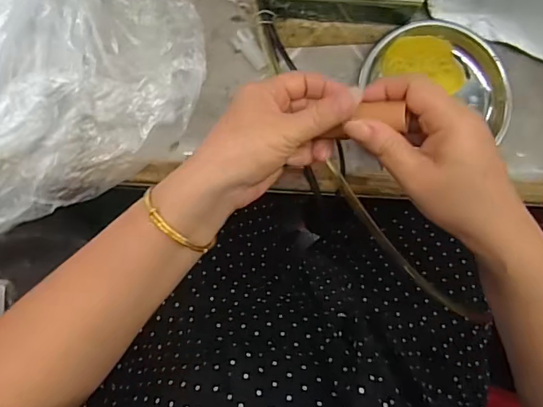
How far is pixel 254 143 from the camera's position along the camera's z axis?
298 mm

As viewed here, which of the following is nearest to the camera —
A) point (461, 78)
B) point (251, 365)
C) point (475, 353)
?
point (251, 365)

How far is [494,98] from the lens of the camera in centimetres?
42.6

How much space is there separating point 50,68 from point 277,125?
0.19 metres

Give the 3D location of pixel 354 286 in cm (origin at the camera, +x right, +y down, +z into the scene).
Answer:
(8.2, 8.1, 50.3)

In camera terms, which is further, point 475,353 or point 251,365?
point 475,353

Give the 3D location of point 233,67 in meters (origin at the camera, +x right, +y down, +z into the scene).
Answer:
(-0.034, -0.121, 0.412)

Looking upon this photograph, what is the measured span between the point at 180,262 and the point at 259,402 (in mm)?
100

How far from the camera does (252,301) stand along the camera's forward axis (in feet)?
1.39

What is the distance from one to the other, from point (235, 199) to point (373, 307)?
0.742 feet

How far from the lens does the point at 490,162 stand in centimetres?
28.4

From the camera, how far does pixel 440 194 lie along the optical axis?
0.955 ft

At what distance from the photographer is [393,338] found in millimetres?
451

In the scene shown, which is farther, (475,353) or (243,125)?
(475,353)

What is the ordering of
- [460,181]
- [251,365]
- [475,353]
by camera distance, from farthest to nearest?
[475,353] > [251,365] > [460,181]

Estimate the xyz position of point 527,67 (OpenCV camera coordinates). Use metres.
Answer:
(0.228, -0.124, 0.429)

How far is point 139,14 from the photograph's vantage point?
0.38 meters

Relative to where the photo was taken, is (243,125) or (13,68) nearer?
(243,125)

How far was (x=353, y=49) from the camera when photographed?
1.399ft

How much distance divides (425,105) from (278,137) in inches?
3.58

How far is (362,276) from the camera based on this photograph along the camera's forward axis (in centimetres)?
53.8

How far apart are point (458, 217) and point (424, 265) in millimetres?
239

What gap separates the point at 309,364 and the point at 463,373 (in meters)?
0.21
